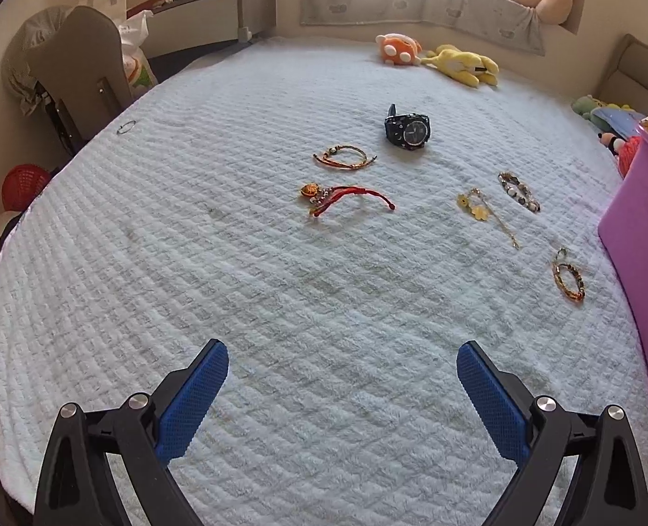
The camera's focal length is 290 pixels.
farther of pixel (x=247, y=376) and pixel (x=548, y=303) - Pixel (x=548, y=303).
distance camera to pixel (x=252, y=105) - 457 mm.
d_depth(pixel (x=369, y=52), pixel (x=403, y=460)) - 644 mm.
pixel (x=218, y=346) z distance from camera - 104 mm.
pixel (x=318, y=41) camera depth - 898 mm.
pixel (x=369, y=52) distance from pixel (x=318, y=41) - 260 mm.
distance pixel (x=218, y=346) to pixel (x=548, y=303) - 287 mm.
